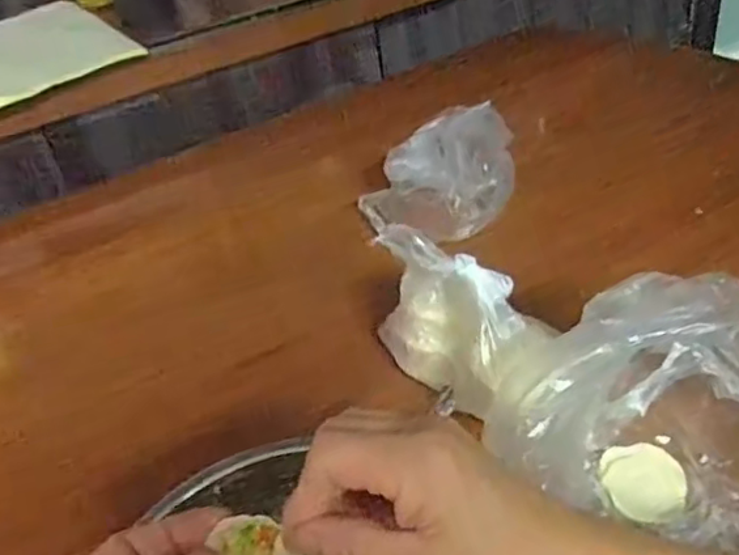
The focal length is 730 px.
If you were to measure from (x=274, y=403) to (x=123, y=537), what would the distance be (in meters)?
0.778

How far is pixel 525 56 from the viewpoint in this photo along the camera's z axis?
3.491ft

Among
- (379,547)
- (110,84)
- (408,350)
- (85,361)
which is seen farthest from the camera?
(85,361)

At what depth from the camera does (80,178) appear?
0.945 m

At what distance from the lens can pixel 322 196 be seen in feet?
3.536

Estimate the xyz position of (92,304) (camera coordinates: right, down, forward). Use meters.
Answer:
(-0.364, 0.034, 0.994)

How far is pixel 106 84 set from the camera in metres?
0.898

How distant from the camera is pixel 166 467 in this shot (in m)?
1.025

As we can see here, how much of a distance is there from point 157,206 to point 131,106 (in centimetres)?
13.6

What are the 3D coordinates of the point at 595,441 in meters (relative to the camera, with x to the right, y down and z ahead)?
(0.143, 0.103, 0.459)

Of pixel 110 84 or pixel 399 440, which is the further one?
pixel 110 84

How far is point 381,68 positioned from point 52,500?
714 millimetres

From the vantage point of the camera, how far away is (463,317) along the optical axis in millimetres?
493

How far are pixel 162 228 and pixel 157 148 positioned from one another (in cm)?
11.0

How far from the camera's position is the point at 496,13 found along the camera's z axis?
1064 mm

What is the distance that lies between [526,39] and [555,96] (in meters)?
0.094

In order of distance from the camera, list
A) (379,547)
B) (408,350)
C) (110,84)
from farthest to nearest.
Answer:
1. (110,84)
2. (408,350)
3. (379,547)

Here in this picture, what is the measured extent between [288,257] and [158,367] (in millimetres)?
233

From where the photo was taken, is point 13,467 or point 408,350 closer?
point 408,350

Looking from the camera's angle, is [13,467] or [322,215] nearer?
[13,467]

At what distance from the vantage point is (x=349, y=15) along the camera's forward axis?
3.243ft

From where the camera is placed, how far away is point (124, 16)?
88.1 centimetres

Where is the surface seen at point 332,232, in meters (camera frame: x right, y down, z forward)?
(-0.054, -0.068, 1.096)
